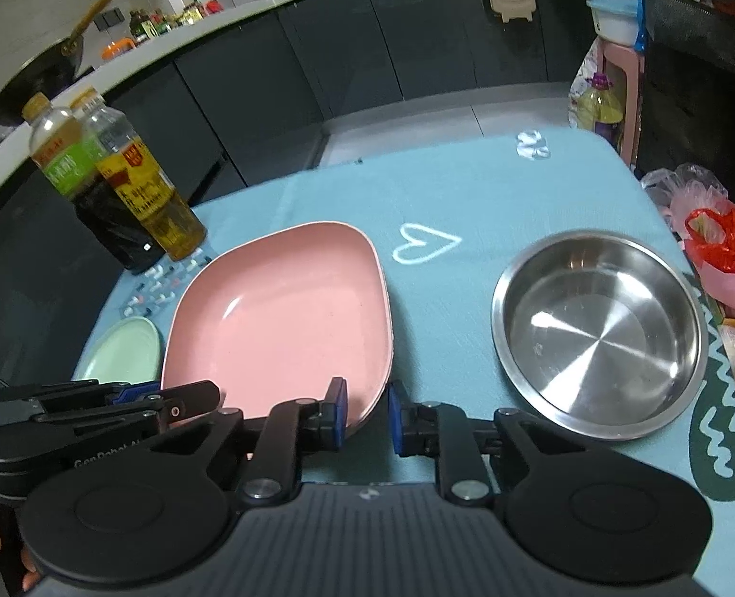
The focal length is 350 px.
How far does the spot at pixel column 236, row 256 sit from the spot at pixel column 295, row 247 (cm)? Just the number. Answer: 3.8
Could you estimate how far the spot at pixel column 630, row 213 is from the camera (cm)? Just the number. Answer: 20.7
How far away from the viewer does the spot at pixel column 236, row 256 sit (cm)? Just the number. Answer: 20.8
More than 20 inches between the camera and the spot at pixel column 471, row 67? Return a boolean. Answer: true
